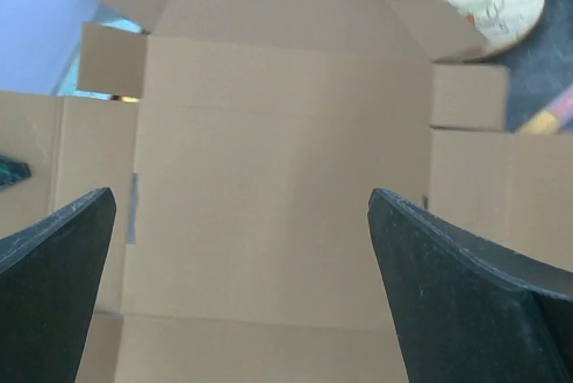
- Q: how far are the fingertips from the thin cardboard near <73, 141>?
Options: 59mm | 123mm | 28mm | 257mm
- 257mm
